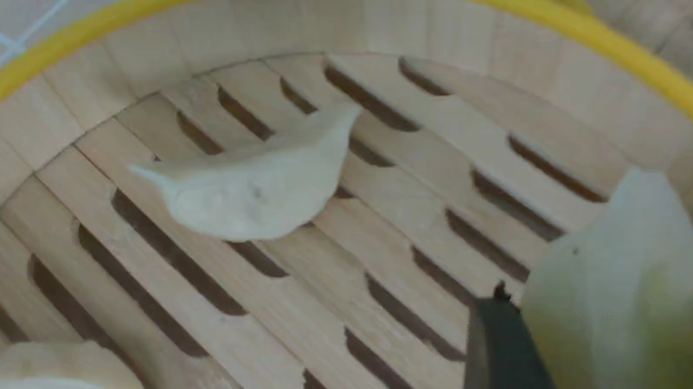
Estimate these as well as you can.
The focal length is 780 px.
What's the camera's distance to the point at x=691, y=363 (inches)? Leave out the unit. 4.7
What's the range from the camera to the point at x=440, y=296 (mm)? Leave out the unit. 200
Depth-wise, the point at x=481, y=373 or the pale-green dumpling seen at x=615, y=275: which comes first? point at x=481, y=373
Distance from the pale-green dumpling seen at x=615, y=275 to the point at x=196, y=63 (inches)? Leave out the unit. 5.4
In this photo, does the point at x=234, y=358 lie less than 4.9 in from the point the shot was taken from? No.
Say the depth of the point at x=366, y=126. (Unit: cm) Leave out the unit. 22.0
